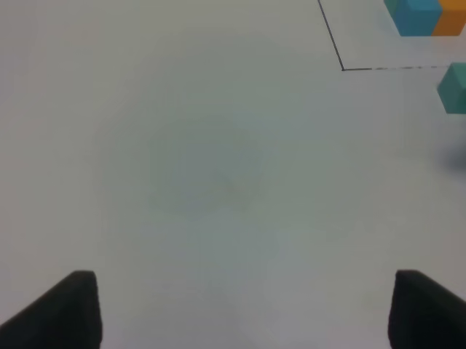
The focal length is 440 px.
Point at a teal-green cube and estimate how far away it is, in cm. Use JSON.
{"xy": [452, 87], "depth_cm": 46.5}
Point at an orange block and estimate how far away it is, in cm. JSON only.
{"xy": [452, 21], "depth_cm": 53.7}
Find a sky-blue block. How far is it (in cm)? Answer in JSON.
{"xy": [416, 17], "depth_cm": 53.3}
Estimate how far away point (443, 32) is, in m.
0.548
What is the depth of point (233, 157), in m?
0.431
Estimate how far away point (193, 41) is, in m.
0.532
